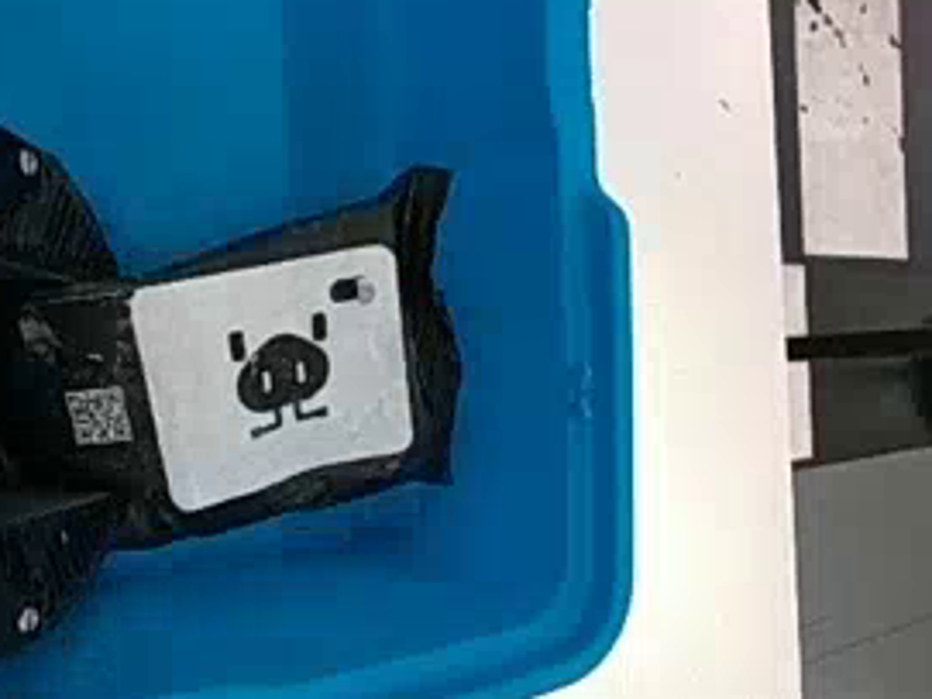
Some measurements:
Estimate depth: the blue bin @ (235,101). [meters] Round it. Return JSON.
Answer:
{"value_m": 0.22}
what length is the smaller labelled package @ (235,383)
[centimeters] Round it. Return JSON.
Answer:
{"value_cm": 12}
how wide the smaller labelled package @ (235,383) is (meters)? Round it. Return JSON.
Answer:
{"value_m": 0.07}
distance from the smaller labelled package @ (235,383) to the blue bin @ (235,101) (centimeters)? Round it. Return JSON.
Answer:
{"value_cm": 9}
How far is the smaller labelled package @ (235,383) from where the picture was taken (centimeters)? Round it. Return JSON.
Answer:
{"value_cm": 19}
